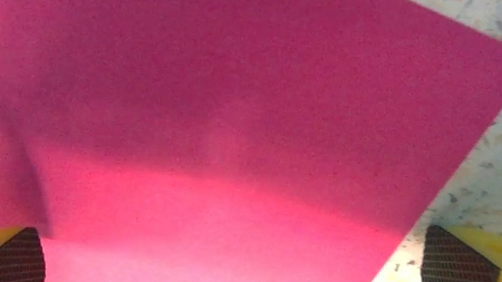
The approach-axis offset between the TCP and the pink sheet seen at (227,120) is 6mm.
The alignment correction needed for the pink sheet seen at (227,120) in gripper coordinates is 1mm left and 28mm up.
